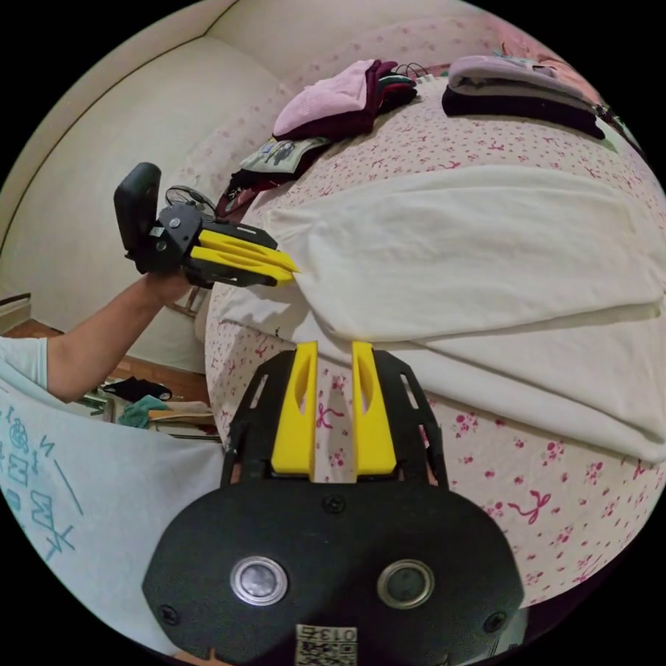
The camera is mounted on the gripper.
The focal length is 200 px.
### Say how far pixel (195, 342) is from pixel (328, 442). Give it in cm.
Estimated: 221 centimetres.

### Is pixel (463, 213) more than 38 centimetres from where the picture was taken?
nope

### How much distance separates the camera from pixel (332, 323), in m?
About 0.22 metres.

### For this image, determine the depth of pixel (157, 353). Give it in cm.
Approximately 160 centimetres.

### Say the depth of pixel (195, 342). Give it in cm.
Somewhere near 188 centimetres.

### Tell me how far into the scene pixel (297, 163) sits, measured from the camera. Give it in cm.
Somewhere near 48 centimetres.

